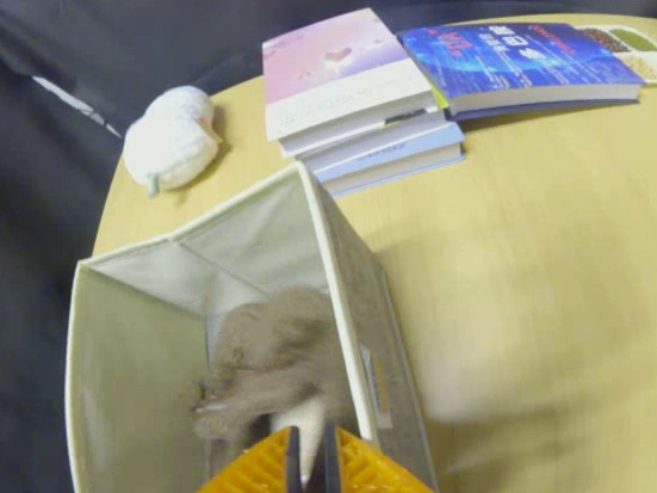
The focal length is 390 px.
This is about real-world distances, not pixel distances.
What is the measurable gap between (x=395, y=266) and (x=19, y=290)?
559mm

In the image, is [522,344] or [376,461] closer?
[376,461]

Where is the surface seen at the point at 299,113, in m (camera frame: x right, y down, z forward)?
(-0.025, -0.139, 0.337)

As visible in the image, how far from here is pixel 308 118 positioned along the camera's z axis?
0.331m

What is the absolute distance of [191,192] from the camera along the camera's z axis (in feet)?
1.620

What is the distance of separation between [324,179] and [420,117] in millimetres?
112

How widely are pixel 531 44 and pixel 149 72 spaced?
2.141ft

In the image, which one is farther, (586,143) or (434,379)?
(586,143)

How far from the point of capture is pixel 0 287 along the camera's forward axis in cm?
43.8

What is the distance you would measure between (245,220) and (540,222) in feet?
0.832

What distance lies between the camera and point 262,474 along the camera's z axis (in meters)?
0.098

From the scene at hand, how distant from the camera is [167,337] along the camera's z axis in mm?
297

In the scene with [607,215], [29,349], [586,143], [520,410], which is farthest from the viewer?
[29,349]

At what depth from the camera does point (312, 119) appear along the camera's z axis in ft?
1.077

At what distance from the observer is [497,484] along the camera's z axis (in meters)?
0.223

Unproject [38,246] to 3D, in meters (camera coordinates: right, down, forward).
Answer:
(-0.482, -0.017, 0.525)

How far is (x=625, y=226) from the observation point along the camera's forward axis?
0.923 feet

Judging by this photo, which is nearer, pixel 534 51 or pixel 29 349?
pixel 534 51

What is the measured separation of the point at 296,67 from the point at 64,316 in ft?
1.836

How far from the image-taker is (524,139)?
0.355 meters

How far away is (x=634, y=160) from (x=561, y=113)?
0.100 m

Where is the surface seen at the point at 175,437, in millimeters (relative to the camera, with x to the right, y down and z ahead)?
(-120, 169, 255)

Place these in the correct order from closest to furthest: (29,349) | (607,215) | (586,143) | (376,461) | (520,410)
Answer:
1. (376,461)
2. (520,410)
3. (607,215)
4. (586,143)
5. (29,349)
